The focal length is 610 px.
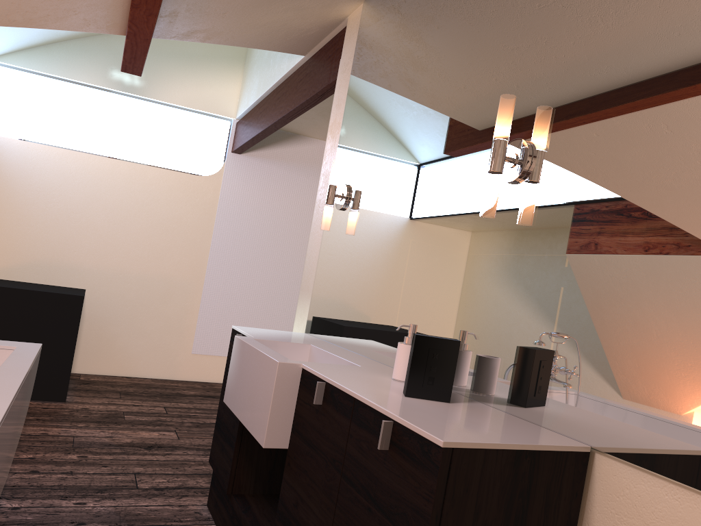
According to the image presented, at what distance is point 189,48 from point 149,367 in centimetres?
297

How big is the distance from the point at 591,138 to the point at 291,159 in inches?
190

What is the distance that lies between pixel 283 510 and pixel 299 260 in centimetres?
434

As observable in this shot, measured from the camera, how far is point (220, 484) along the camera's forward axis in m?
2.68

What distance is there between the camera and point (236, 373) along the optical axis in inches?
90.6

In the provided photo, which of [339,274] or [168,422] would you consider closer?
[339,274]

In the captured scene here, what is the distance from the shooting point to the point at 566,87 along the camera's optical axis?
1.53 meters

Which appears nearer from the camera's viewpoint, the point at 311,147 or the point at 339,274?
the point at 339,274

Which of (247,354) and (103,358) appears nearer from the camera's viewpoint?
(247,354)

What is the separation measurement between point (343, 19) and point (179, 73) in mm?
2801

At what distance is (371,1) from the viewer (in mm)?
2941

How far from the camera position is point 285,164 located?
5.98 m

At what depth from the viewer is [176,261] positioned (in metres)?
5.62

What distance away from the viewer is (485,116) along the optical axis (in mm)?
1847

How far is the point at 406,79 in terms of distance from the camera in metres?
2.41

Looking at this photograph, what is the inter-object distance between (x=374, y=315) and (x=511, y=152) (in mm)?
868

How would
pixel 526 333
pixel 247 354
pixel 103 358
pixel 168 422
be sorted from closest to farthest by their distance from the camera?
pixel 526 333 < pixel 247 354 < pixel 168 422 < pixel 103 358

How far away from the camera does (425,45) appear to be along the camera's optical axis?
231 centimetres

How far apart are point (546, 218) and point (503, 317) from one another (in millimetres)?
280

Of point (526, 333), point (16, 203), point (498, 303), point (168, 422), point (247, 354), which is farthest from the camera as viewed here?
point (16, 203)

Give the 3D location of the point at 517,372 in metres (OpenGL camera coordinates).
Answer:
(0.42, -0.21, -1.52)

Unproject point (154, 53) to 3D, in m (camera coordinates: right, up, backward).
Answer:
(-1.78, 2.12, -5.49)

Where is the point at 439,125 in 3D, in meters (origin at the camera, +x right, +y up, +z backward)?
(0.31, 0.56, -2.10)
